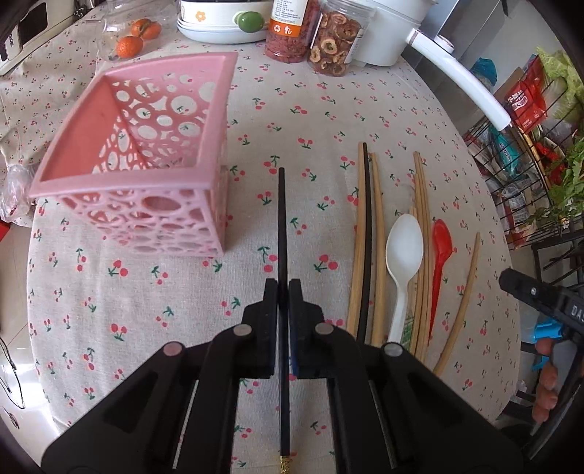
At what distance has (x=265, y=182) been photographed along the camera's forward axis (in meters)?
0.169

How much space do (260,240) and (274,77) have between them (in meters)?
0.192

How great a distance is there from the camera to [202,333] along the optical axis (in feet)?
0.409

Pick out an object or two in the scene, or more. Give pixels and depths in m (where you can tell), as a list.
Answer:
- white spoon [403,255]: 0.159 m
- lone wooden chopstick [461,306]: 0.159 m
- empty pink perforated holder [145,160]: 0.138 m
- red spoon [440,251]: 0.170 m
- black chopstick [281,218]: 0.141 m
- long handle [460,76]

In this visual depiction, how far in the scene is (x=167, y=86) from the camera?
3.40 inches

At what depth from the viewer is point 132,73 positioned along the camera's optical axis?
2.84 inches

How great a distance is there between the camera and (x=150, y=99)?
0.297 feet

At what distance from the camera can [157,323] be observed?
12.1 centimetres

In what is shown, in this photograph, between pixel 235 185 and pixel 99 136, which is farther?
pixel 235 185

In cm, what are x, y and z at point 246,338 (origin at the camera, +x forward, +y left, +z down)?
(6.9, 1.2, 3.7)

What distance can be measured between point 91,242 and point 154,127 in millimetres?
101

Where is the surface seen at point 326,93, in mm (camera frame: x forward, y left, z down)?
(222, -51, -158)

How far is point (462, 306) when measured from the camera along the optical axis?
0.159m

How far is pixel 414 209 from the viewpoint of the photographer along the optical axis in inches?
7.31

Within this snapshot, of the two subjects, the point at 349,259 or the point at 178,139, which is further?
the point at 349,259

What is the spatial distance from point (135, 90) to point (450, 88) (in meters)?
1.147

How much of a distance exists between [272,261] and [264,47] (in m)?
0.280

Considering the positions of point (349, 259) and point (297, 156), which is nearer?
point (349, 259)
